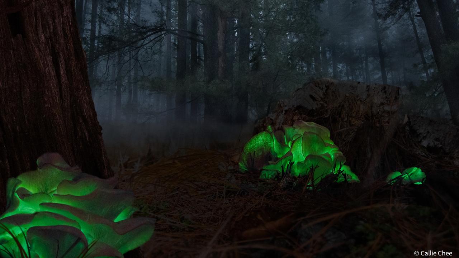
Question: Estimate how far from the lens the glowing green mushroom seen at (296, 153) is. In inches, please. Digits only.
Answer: 38.4

